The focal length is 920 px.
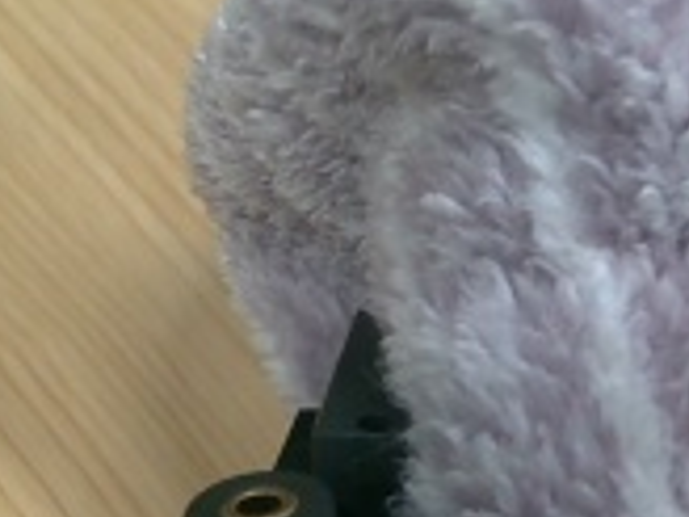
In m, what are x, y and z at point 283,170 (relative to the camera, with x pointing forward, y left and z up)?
(0.098, 0.006, 0.009)

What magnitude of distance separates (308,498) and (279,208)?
0.04 meters

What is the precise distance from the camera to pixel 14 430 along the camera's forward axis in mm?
129

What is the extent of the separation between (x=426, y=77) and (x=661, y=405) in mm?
34

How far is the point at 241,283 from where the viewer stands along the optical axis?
0.11 meters

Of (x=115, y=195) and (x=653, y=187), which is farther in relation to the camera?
(x=115, y=195)

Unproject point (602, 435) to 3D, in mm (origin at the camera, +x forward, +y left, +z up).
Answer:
(67, -20, -13)

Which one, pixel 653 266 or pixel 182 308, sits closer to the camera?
pixel 653 266

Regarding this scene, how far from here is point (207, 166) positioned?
0.10m

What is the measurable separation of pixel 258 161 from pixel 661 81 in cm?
4.5

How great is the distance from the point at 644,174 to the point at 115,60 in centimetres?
12.3

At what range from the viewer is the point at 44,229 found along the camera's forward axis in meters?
0.15

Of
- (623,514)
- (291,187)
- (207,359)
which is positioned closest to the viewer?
(623,514)

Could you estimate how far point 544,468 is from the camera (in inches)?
2.66

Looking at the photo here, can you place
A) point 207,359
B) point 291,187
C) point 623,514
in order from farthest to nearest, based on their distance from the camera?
point 207,359
point 291,187
point 623,514

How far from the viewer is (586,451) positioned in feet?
0.22

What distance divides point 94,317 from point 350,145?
0.07 meters

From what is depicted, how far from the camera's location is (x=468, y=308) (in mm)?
74

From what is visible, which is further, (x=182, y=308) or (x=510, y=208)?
(x=182, y=308)

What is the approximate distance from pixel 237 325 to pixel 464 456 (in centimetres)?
7.3

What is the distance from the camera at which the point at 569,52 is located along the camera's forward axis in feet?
0.23

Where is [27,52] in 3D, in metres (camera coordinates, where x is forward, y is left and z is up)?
(0.171, 0.053, 0.035)

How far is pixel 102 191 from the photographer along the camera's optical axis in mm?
154
